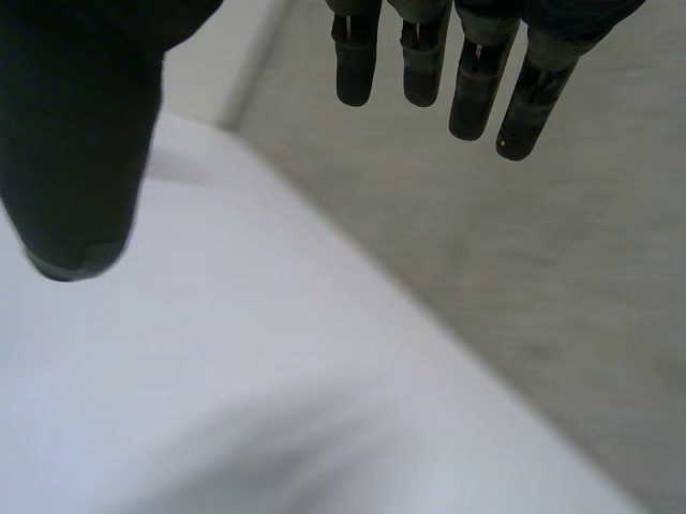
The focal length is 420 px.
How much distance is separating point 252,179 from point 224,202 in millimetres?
170

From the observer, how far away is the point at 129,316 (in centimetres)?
32.3

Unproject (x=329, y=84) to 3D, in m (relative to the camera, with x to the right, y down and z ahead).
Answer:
(-0.018, -0.317, 0.787)

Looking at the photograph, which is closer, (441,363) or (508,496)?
(508,496)

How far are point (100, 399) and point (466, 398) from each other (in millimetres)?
400

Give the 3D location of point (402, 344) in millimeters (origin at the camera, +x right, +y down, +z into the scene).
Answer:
(80, 114, 533)

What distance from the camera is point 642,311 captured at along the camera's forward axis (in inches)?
19.88

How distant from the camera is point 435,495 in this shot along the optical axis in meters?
0.338

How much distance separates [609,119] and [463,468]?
0.454 metres

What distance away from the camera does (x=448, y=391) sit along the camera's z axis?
496 millimetres

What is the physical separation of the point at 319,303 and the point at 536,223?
0.319 m

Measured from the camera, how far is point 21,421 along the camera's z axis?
22.1 cm

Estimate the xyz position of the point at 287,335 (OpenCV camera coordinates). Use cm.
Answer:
(-5.0, 8.0, 41.2)

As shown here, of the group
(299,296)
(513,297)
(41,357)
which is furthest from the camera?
(513,297)

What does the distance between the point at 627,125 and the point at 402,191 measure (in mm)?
315

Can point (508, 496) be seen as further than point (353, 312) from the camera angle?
No

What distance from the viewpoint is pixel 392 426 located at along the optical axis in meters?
0.382

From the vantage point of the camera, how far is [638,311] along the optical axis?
50.8 cm

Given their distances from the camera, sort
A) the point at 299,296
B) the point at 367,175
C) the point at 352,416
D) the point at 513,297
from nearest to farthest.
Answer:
the point at 352,416 → the point at 299,296 → the point at 513,297 → the point at 367,175

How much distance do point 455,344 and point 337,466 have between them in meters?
0.366

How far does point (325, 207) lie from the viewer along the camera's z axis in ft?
2.591

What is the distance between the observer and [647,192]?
0.504m
